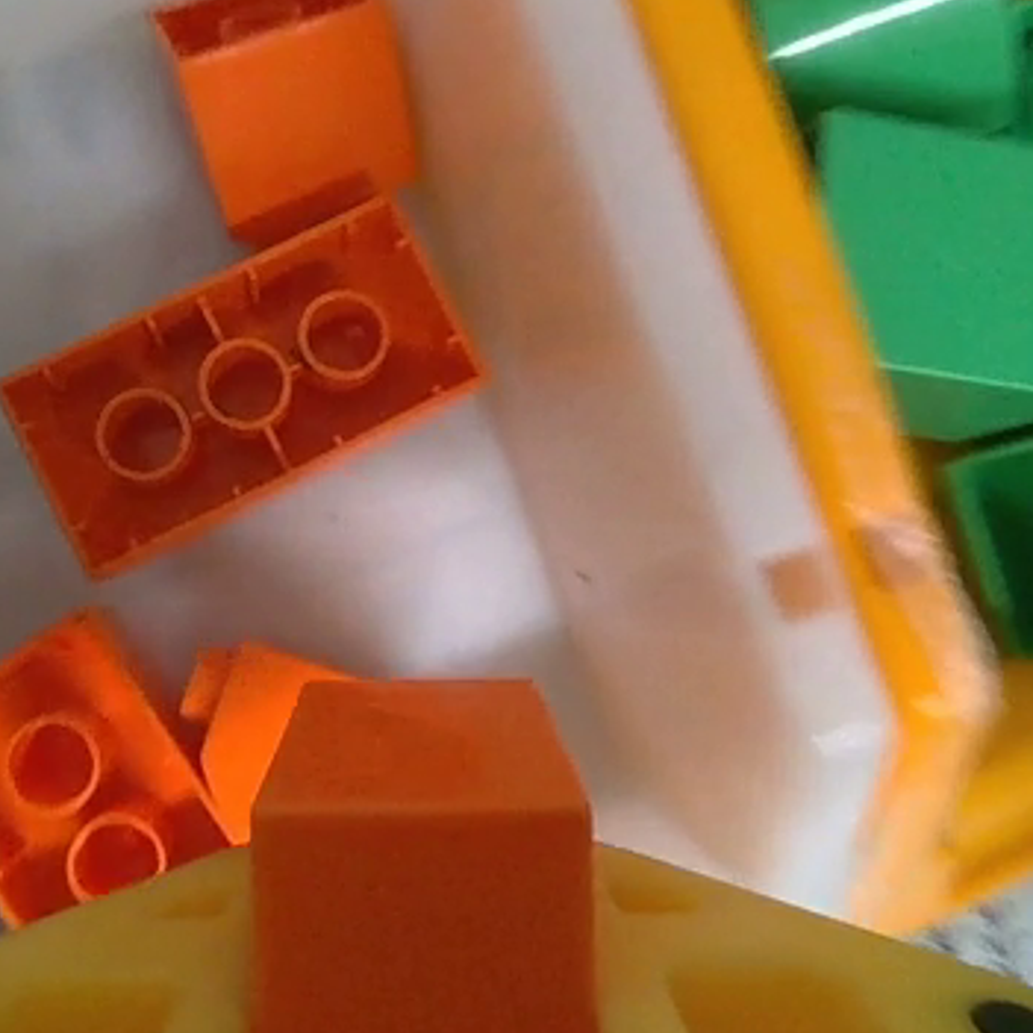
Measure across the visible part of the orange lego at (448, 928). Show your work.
True span ≈ 1.8 cm
Edges: (254, 928), (593, 928)
Span in pixels = 593 - 254 = 339 px
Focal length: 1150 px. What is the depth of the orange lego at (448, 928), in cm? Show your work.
Depth = focal length · true span / span in pixels = 1150 · 1.8 / 339 = 6.1 cm
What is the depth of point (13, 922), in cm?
15.1
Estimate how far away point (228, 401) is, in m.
0.170
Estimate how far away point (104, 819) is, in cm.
15.3
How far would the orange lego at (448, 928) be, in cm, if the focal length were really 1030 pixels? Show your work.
Depth = focal length · true span / span in pixels = 1030 · 1.8 / 339 = 5.5 cm
